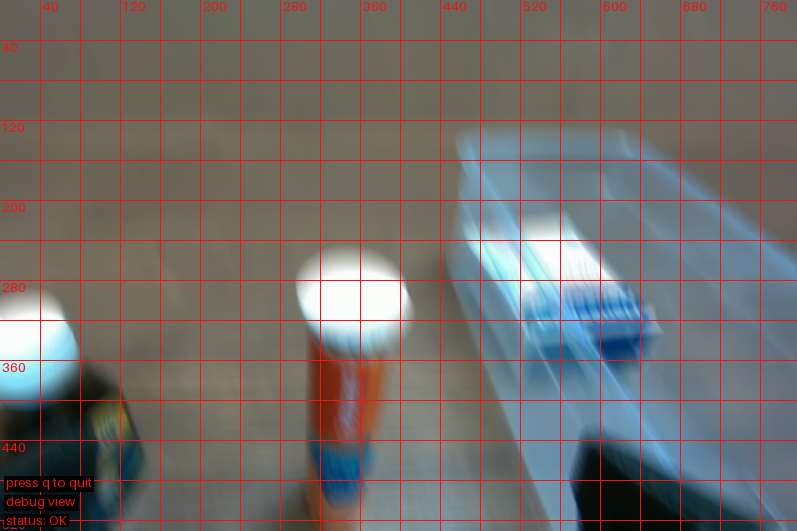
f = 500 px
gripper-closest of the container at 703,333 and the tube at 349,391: the tube
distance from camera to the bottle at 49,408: 7 inches
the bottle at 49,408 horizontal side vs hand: left
